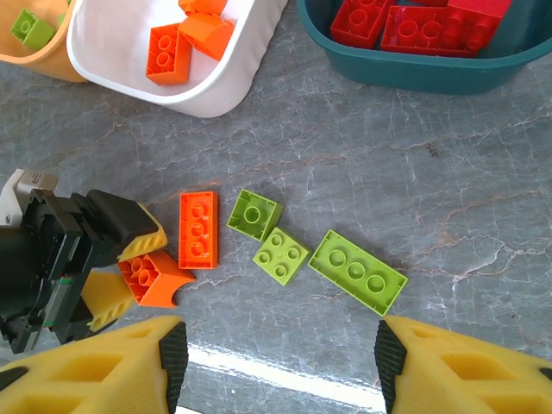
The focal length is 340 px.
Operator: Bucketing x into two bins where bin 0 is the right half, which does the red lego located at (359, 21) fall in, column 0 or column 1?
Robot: column 0
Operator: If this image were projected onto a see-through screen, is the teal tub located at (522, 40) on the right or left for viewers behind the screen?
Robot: left
